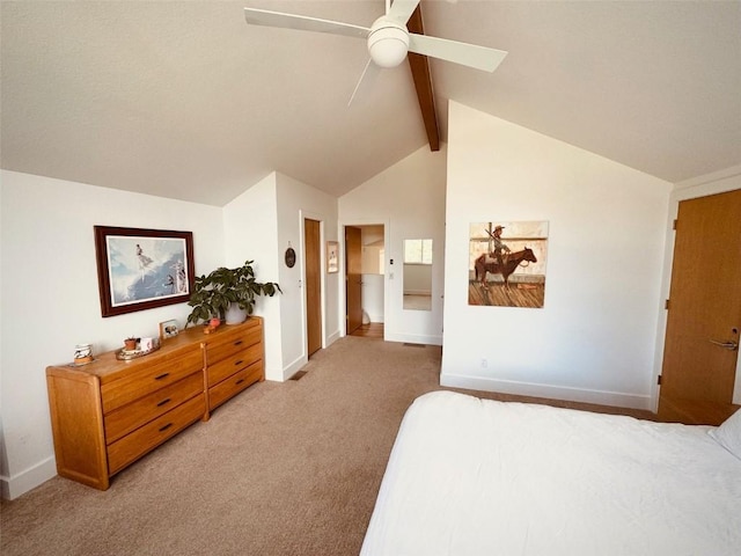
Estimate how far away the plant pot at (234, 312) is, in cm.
305.7
